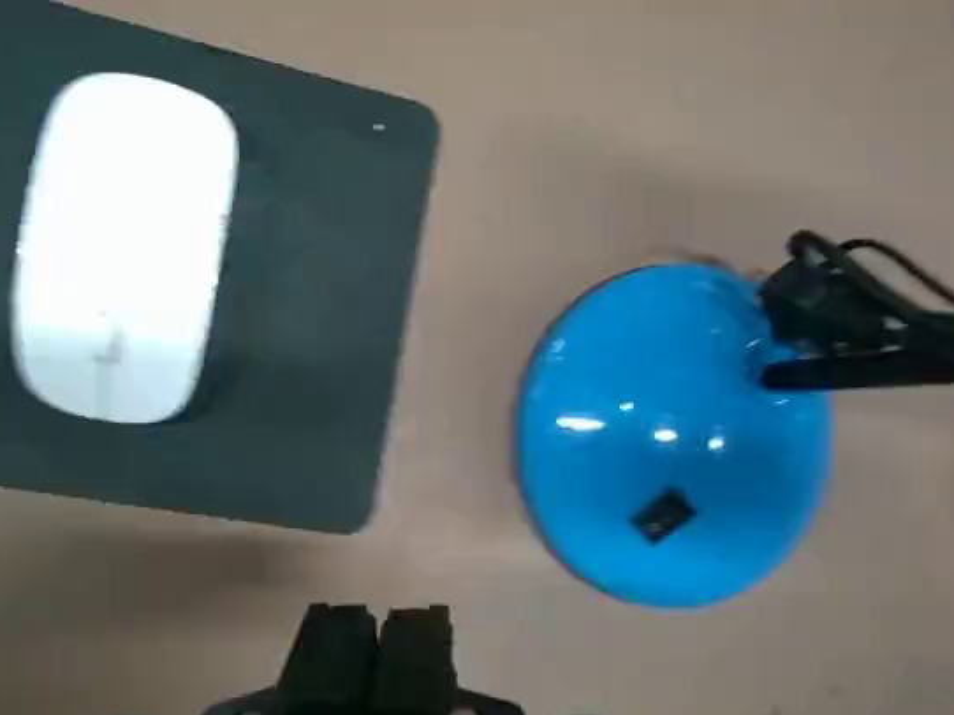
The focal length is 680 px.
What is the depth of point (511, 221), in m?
0.263
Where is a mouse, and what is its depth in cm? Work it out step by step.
Location: (124, 247)
Edge pixels: (88, 418), (151, 79)
Size in the image = sqrt((151 - 88)**2 + (418 - 79)**2) = 345 px
Physical size ~ 11.3 cm
Distance = focal length * physical size / size in the image = 680 * 11.3 / 345 = 22.3 cm
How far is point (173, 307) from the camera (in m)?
0.220
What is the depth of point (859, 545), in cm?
30.3
